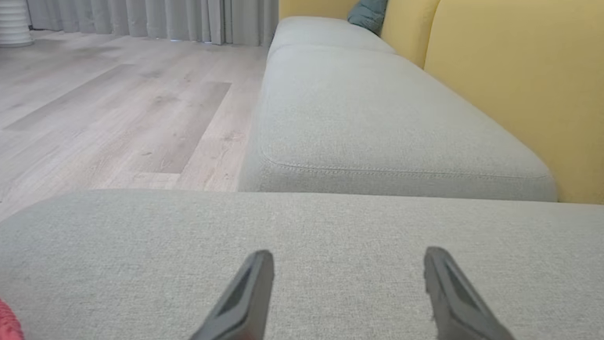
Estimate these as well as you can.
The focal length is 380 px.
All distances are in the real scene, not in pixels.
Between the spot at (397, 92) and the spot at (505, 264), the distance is 69 cm.
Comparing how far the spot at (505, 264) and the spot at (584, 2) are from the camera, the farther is the spot at (584, 2).
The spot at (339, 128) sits 70 cm from the camera.
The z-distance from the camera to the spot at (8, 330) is 21 cm.
